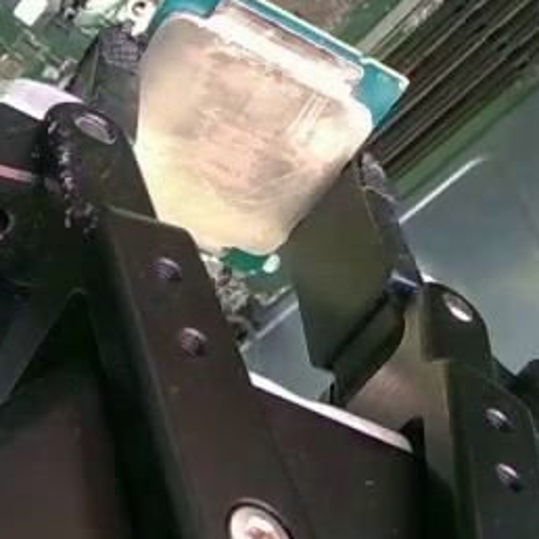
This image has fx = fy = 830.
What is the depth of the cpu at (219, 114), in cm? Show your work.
Actual size: about 4.0 cm
Edge pixels: (139, 69), (332, 178)
Size in pixels = sqrt((332 - 139)^2 + (178 - 69)^2) = 222 px
Distance from the camera = focal length * actual size / size in pixels = 830 * 4.0 / 222 = 15.0 cm
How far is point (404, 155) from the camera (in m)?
0.289
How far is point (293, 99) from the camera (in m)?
0.142
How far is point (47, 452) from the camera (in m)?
0.069
